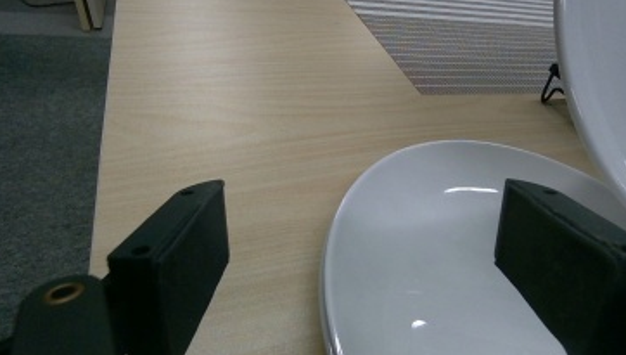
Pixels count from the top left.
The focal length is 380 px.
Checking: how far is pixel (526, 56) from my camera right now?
The depth is 38.9 centimetres.
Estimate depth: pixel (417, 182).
Around 20.3 centimetres.
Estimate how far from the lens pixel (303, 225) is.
I'd estimate 18.8 centimetres.
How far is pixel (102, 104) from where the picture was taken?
That's 123.3 centimetres.
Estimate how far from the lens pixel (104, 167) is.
19.5 centimetres, roughly.
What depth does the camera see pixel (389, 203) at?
Roughly 19.0 centimetres.
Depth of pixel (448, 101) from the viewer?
Around 29.7 centimetres.
